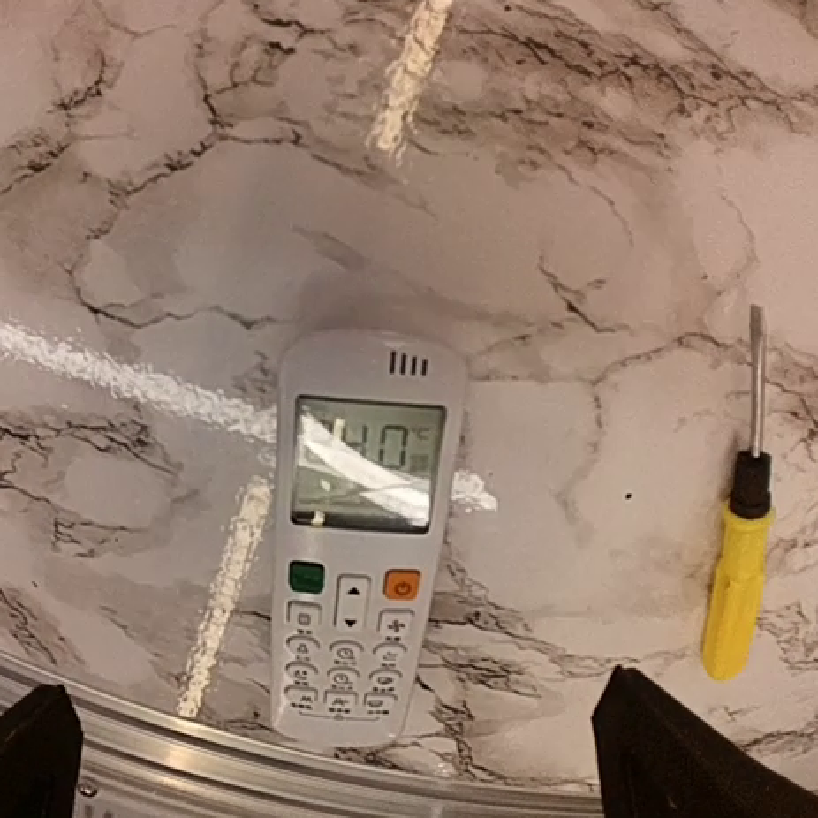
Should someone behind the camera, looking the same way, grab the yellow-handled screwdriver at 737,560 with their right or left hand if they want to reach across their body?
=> left
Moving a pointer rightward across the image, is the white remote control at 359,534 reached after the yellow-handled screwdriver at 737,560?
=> no
